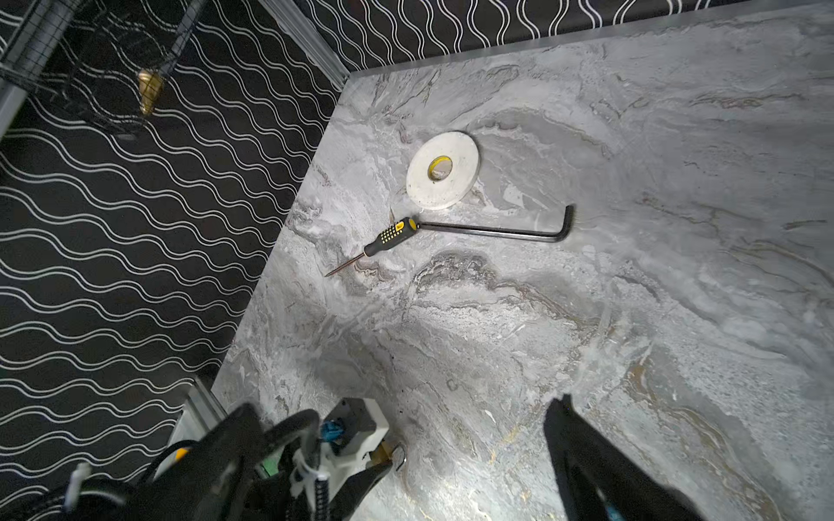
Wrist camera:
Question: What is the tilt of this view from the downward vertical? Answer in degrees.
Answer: 35 degrees

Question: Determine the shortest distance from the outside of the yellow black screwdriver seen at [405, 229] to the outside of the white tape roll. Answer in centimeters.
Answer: 2.6 cm

